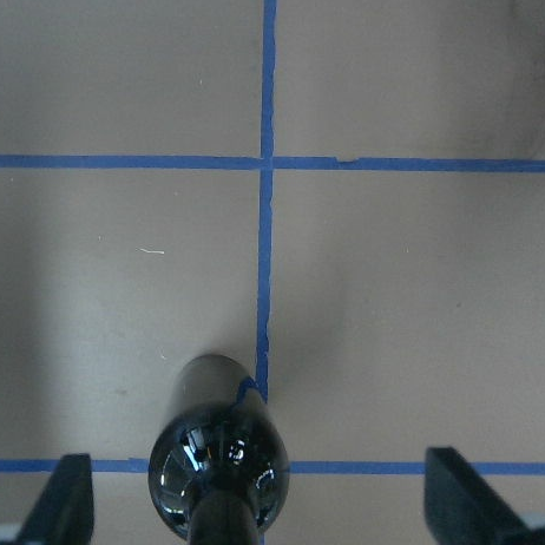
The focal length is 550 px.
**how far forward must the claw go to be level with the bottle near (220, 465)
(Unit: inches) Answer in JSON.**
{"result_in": 3.6}

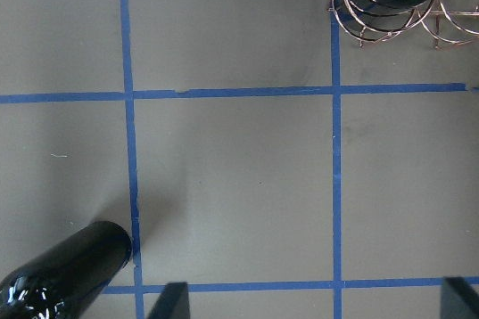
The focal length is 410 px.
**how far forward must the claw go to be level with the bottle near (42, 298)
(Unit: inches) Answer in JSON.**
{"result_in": 6.7}

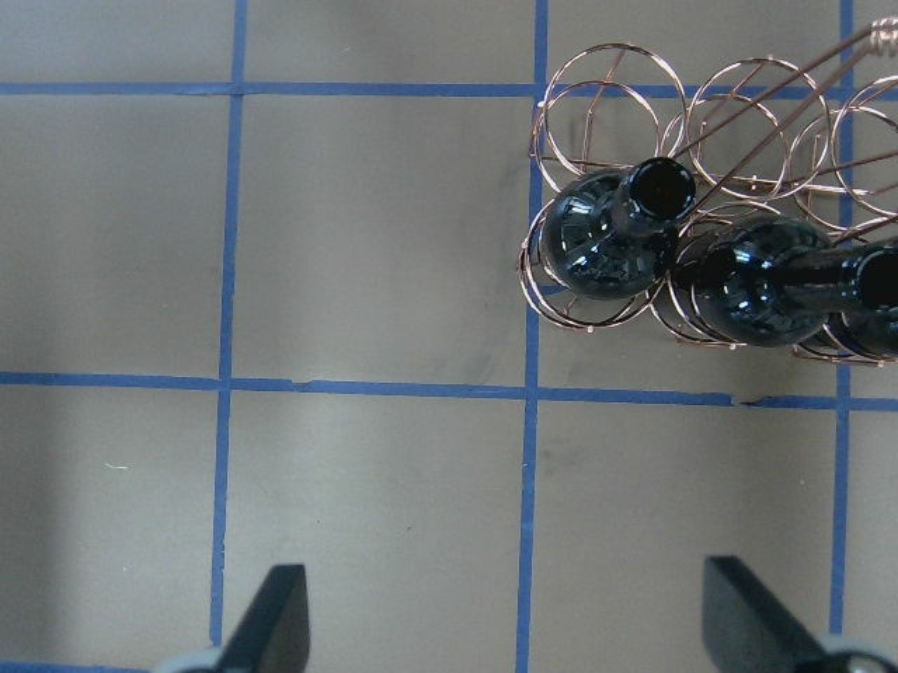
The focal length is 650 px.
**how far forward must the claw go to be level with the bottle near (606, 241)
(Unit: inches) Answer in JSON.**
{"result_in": 6.7}

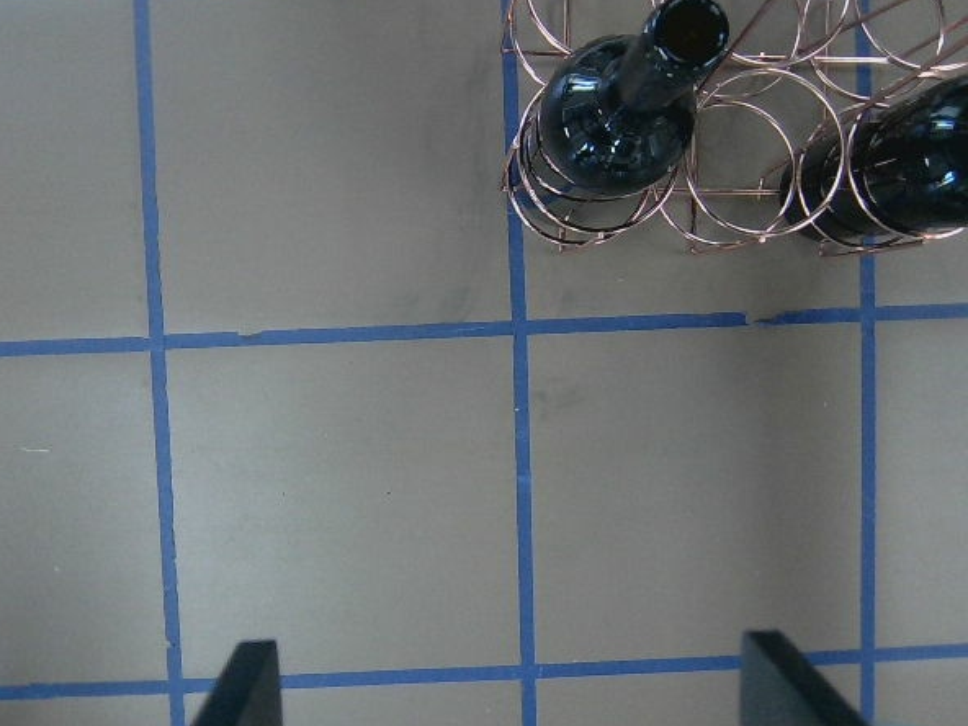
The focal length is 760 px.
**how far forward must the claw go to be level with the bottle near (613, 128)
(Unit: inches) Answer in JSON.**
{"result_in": 7.0}

